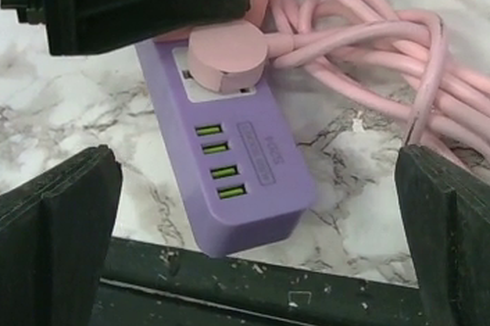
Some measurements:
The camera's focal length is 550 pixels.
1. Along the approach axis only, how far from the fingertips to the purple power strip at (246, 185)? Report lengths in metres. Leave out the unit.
0.037
